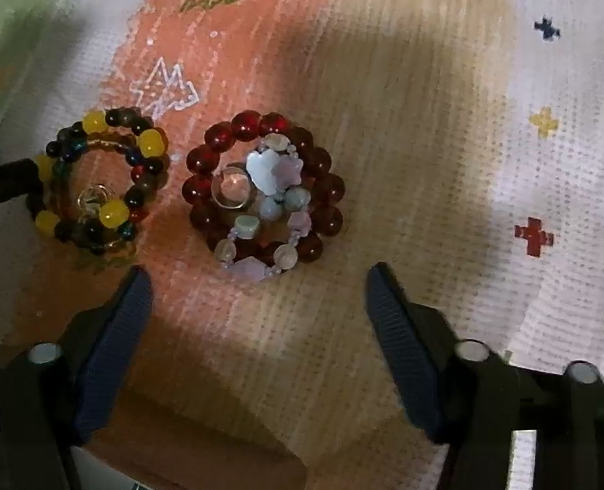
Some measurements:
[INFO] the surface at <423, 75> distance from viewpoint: 17.3 cm
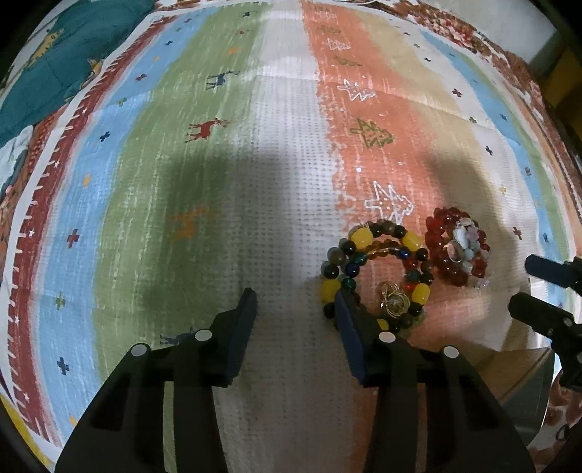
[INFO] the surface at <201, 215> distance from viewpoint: 13.8 cm
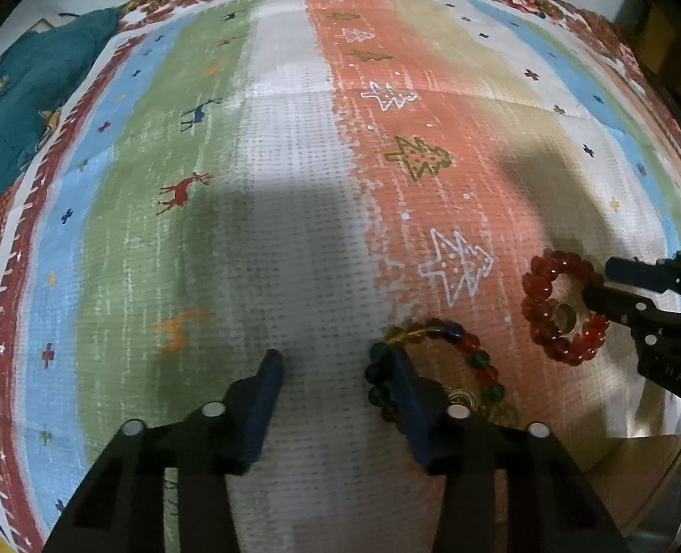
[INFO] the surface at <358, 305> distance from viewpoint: 12.4 cm
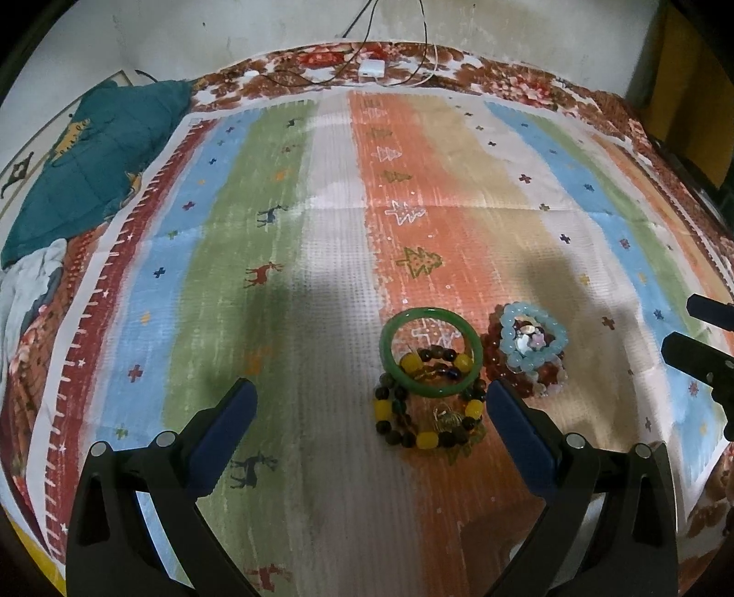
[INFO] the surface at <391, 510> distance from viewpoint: 14.3 cm
